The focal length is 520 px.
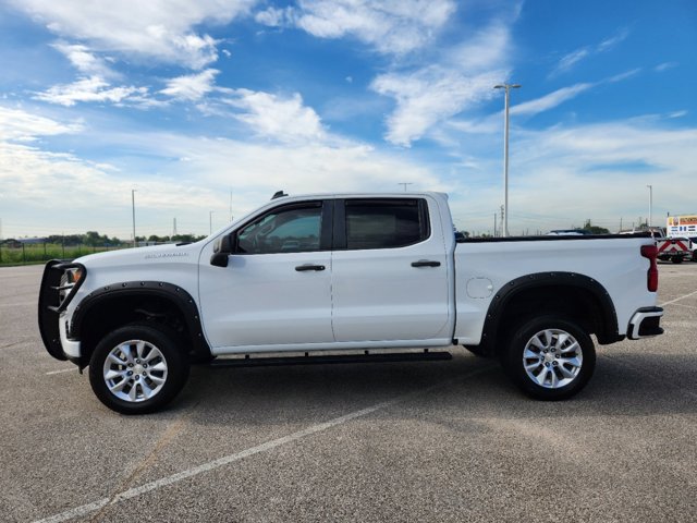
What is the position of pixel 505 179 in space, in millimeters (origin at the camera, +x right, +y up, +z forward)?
(9179, 4796, 30078)

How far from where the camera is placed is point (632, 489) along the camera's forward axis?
311 cm

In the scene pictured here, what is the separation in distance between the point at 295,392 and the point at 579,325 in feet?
9.68

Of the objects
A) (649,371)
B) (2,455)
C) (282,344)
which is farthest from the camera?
(649,371)

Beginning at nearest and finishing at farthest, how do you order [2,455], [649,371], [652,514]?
[652,514] → [2,455] → [649,371]

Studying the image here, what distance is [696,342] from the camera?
7.20 meters

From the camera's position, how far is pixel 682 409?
4531 mm

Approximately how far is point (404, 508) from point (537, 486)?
2.86 feet

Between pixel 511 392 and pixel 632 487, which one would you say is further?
pixel 511 392

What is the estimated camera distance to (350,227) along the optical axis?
15.9ft

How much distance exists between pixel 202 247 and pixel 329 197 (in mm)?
1272

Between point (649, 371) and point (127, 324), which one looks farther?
point (649, 371)

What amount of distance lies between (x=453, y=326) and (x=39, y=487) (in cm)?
339

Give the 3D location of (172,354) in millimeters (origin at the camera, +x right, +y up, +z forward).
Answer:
(-1540, -815, 4516)

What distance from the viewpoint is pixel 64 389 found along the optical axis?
536cm

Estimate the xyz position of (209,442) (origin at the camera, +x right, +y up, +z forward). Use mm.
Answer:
(-1051, -1373, 3904)

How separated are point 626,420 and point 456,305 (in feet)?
5.45

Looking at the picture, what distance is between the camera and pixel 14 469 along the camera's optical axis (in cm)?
350

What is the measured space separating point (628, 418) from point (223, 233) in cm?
384

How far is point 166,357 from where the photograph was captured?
4512 mm

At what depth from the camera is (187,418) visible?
4430 millimetres

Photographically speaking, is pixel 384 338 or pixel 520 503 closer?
pixel 520 503

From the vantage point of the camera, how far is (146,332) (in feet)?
14.8
